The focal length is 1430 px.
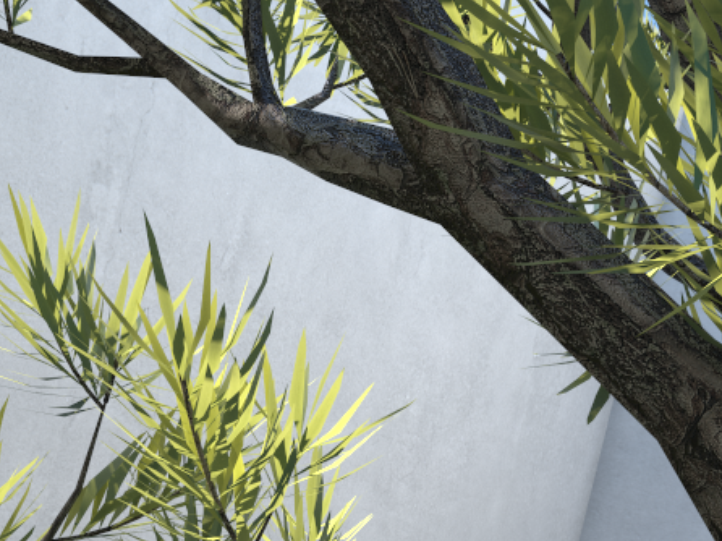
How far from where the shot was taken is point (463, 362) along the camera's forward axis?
14.9 ft

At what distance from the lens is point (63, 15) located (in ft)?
11.1

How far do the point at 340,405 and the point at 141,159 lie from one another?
0.97m

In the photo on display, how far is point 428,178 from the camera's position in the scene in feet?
0.74

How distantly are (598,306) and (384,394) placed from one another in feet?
13.4

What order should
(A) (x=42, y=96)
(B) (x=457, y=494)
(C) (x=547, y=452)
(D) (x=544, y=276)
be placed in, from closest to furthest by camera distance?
(D) (x=544, y=276) < (A) (x=42, y=96) < (B) (x=457, y=494) < (C) (x=547, y=452)

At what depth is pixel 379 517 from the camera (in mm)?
4291

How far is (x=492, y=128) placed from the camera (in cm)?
22

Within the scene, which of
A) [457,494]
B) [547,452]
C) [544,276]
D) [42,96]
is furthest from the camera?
[547,452]

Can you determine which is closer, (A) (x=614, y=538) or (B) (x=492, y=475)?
(B) (x=492, y=475)

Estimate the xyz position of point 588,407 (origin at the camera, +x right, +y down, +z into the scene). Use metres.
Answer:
(0.81, 0.48, 5.08)

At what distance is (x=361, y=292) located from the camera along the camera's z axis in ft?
13.7

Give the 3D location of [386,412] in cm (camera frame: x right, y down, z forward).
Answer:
(7, 42, 428)

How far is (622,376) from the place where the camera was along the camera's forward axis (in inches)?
8.4

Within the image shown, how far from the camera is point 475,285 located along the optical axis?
4.54 m

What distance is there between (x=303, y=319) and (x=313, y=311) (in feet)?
0.14

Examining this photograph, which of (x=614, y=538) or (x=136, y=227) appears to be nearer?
(x=136, y=227)

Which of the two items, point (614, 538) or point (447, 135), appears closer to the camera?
point (447, 135)

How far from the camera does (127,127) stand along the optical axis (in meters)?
3.53

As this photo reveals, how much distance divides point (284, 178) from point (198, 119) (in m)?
0.32

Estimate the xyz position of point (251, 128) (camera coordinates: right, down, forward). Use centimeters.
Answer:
(-2, -2, 27)

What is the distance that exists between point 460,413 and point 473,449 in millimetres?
145

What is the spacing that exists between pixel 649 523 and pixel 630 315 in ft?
16.1
